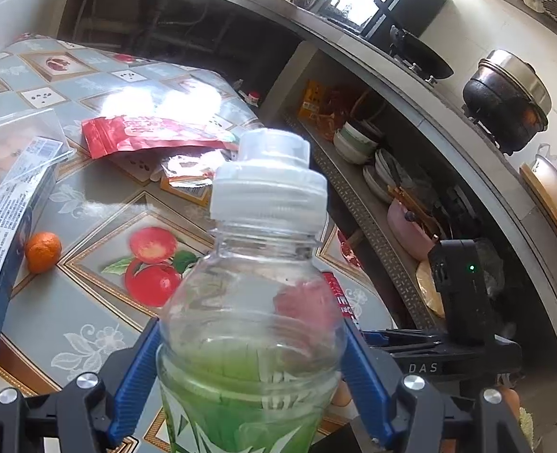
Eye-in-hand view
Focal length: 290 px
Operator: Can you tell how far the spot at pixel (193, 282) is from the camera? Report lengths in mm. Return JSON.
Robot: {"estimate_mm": 94}
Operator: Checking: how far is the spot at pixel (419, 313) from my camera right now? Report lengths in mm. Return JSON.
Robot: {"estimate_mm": 724}
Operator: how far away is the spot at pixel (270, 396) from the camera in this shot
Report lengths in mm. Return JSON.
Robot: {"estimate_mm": 77}
